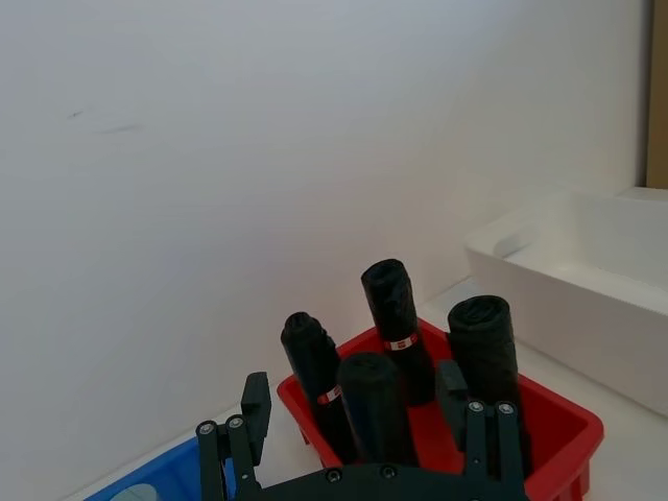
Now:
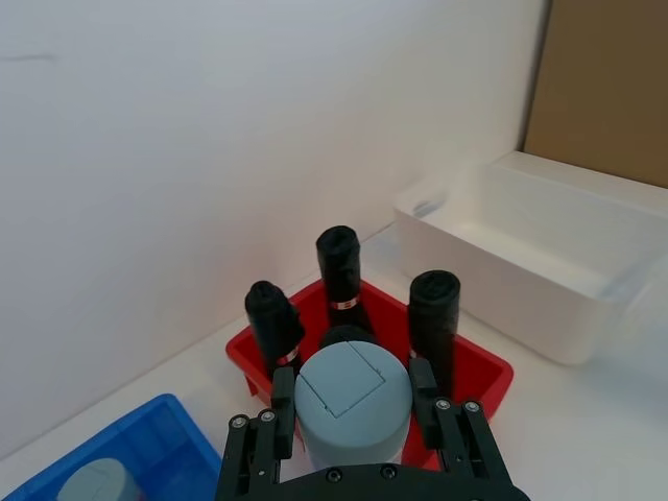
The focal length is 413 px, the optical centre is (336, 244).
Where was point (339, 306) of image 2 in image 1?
[393, 346]
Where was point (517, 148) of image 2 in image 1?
[637, 184]
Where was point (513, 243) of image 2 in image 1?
[625, 283]
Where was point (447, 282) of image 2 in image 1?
[493, 306]
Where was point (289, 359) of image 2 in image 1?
[331, 398]
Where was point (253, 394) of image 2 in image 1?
[306, 444]
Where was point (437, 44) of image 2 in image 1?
[508, 80]
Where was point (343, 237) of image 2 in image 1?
[390, 269]
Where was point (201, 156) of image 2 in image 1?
[262, 202]
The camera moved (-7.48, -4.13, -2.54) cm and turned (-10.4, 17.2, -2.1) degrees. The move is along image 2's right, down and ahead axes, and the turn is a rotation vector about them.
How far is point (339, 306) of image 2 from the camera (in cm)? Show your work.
Same point in image 1: (393, 346)
Lens distortion: small
Corrected for the turn = (393, 346) rotated by (10.4, -17.2, 2.1) degrees = (266, 269)
Shift in x = 266 - 339 = -73 px
Pixels from centre = 266 - 336 = -70 px
Depth = (focal length * move right - pixels from centre * move ahead) / shift = (413 * (-7.48) - (-70) * (-2.54)) / (-73) = (-3089.24 - 177.8) / (-73) = -3267.04 / (-73) = 44.8 cm
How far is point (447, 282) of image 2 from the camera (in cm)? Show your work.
Same point in image 1: (493, 306)
Lens distortion: small
Corrected for the turn = (493, 306) rotated by (10.4, -17.2, 2.1) degrees = (360, 232)
Shift in x = 360 - 447 = -87 px
Pixels from centre = 360 - 336 = 24 px
Depth = (focal length * move right - pixels from centre * move ahead) / shift = (413 * (-7.48) - 24 * (-2.54)) / (-87) = (-3089.24 - (-60.96)) / (-87) = -3028.28 / (-87) = 34.8 cm
